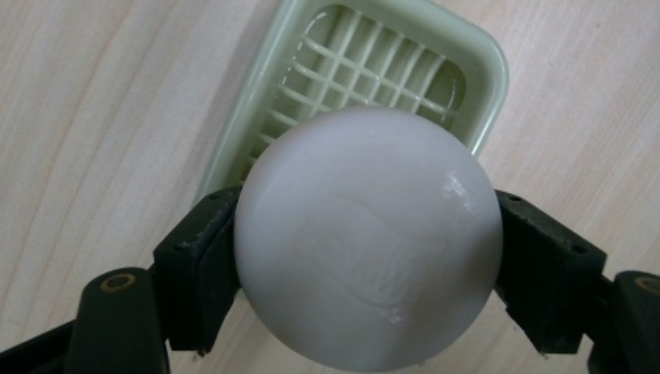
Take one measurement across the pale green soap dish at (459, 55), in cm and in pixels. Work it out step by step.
Physical span ≈ 9.4 cm
Opposite edges: (237, 101), (502, 57)
Span in the image = sqrt((502 - 237)^2 + (101 - 57)^2) = 269 px
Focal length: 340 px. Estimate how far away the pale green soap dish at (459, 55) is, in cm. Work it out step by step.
Distance = focal length * physical span / span in the image = 340 * 9.4 / 269 = 11.9 cm
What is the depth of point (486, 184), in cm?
7.7
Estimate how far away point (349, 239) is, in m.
0.073
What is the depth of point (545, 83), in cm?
14.9
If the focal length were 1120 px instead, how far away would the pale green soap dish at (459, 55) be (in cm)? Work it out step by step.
Distance = focal length * physical span / span in the image = 1120 * 9.4 / 269 = 39.1 cm
